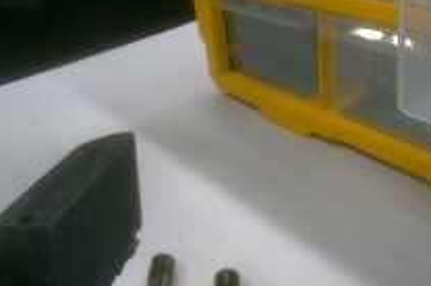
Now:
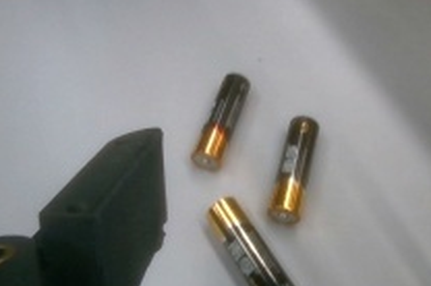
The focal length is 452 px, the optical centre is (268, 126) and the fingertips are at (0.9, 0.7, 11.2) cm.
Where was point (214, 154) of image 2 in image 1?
out of view
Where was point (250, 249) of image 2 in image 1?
out of view
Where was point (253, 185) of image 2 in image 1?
out of view
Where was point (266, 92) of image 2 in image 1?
[189, 261]
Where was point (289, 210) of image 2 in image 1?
out of view
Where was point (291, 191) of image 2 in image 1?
out of view
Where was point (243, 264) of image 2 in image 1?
out of view
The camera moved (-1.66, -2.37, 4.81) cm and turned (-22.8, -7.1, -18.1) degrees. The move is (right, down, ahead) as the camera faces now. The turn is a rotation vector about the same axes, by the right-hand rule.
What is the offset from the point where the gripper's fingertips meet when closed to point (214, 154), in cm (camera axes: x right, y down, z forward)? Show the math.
Match in image 1: out of view, so can't triangulate
Estimated depth ≈ 19.1 cm
Right of the camera = (x − centre x) × depth / focal length = (214 − 268) × 19.1 / 452 = -2.3 cm
Down from the camera = (y − centre y) × depth / focal length = (154 − 126) × 19.1 / 452 = 1.2 cm
Offset = (right, down, depth) − fingertips = (-2.3, 1.2, 19.1) − (0.9, 0.7, 11.2) = (-3.2, 0.5, 7.9) cm
Between the fingers? no
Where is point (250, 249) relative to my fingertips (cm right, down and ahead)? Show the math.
Match in image 1: out of view, so can't triangulate
Estimated depth ≈ 17.0 cm
Right of the camera = (x − centre x) × depth / focal length = (250 − 268) × 17.0 / 452 = -0.7 cm
Down from the camera = (y − centre y) × depth / focal length = (249 − 126) × 17.0 / 452 = 4.6 cm
Offset = (right, down, depth) − fingertips = (-0.7, 4.6, 17.0) − (0.9, 0.7, 11.2) = (-1.6, 3.9, 5.8) cm
Between the fingers? no
